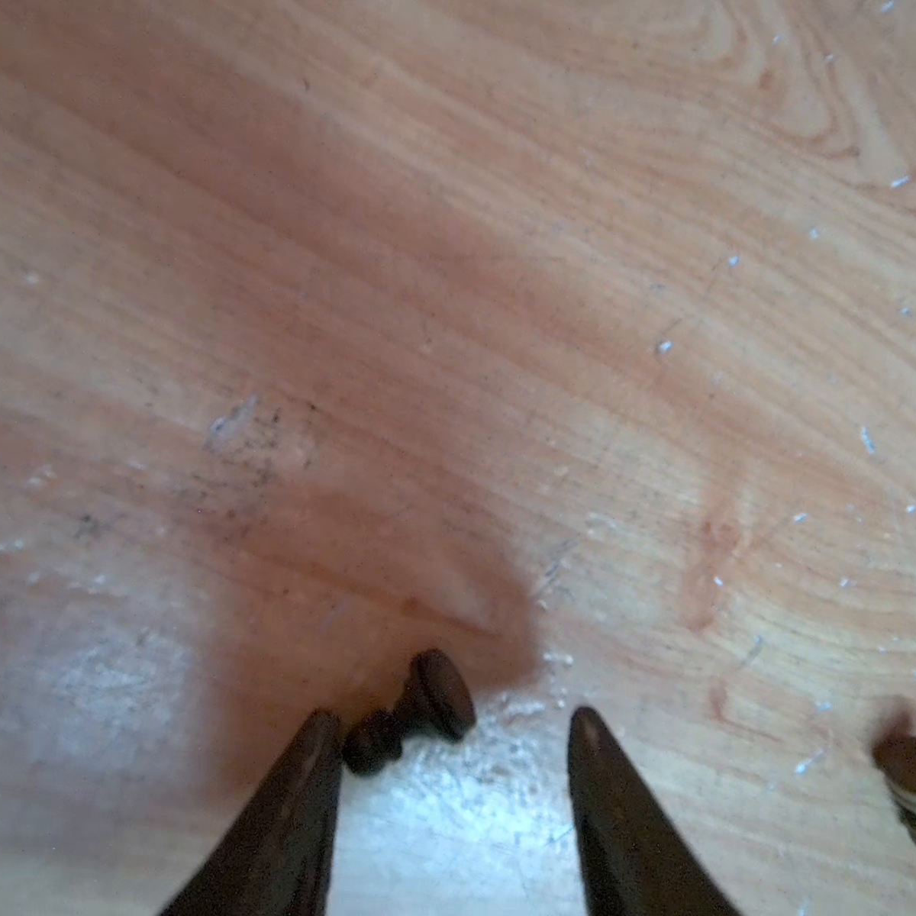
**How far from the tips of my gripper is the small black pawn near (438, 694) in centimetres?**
0.8

